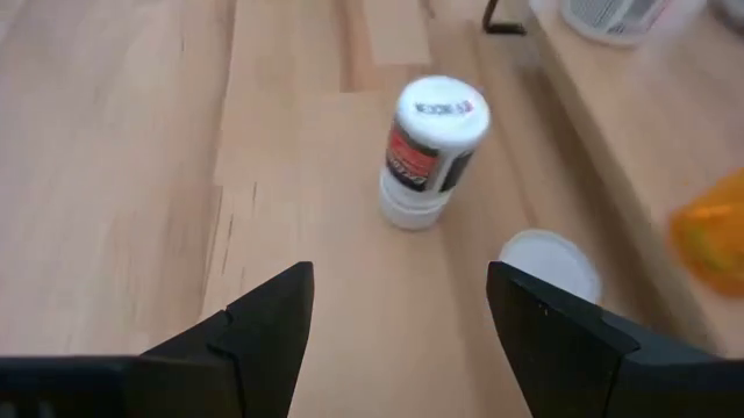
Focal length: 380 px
If the loose white lid were turned to face the small white-capped bottle at 433,151, would it be facing to the right or left in the photo?
Answer:
left
If this photo were flipped top to bottom, which half would the loose white lid appear in, left or right?
Answer:
right
Which of the loose white lid or the small white-capped bottle at 433,151 has the larger y coordinate if y increases downward in the image?
Answer:
the loose white lid
